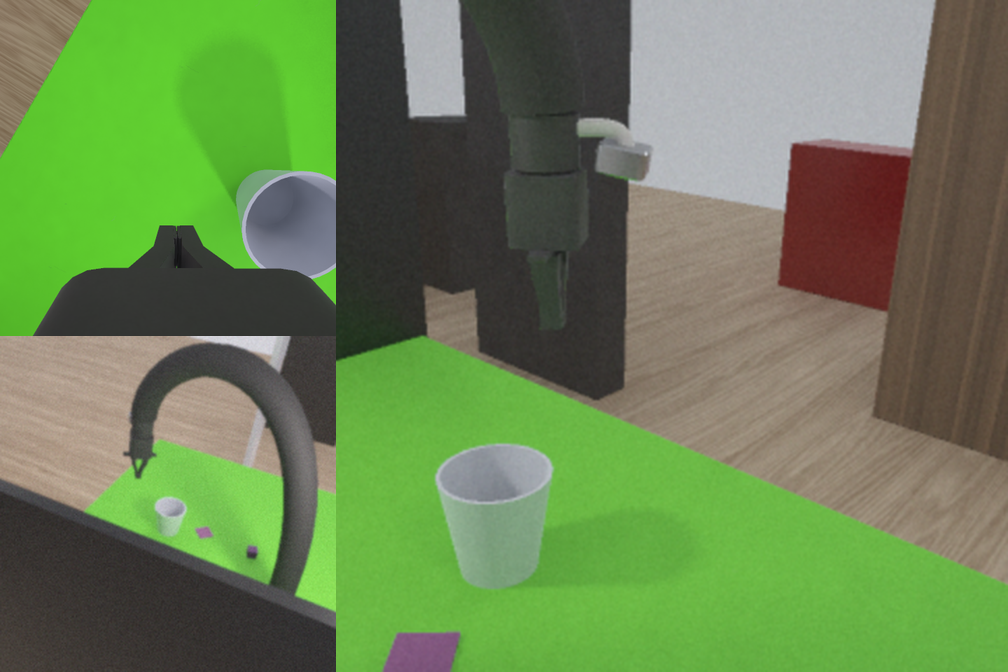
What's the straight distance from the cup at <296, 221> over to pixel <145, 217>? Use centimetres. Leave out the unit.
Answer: 16.0
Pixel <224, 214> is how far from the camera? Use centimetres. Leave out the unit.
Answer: 32.5
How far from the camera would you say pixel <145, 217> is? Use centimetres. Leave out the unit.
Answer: 32.8
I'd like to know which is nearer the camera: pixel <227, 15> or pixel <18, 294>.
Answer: pixel <227, 15>
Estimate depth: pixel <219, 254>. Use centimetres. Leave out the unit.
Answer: 33.3
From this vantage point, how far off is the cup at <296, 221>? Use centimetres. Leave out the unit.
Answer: 30.3
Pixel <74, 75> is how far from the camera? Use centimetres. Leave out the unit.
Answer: 30.5
